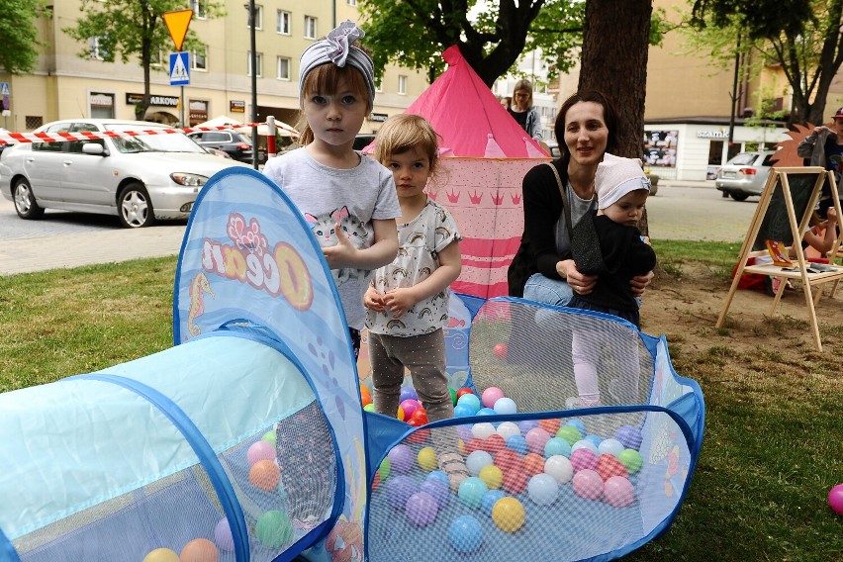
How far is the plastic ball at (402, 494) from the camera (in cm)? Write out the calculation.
Edges: (402, 475), (402, 509)
Real size ≈ 9.2 cm
Size in the image = 509 - 475 = 34 px
Focal length ≈ 740 px
Depth = focal length × real size / size in the image = 740 × 9.2 / 34 = 200.2 cm
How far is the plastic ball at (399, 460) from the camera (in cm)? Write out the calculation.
Edges: (400, 444), (400, 473)
Real size ≈ 7.7 cm
Size in the image = 473 - 444 = 29 px
Depth = focal length × real size / size in the image = 740 × 7.7 / 29 = 196.5 cm
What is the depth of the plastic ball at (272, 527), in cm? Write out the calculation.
Edges: (272, 509), (272, 549)
Real size ≈ 9.8 cm
Size in the image = 549 - 509 = 40 px
Depth = focal length × real size / size in the image = 740 × 9.8 / 40 = 181.3 cm
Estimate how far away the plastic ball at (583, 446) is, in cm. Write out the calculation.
Edges: (571, 448), (597, 449)
Real size ≈ 7.3 cm
Size in the image = √((597 - 571)² + (449 - 448)²) = 26 px
Depth = focal length × real size / size in the image = 740 × 7.3 / 26 = 207.8 cm
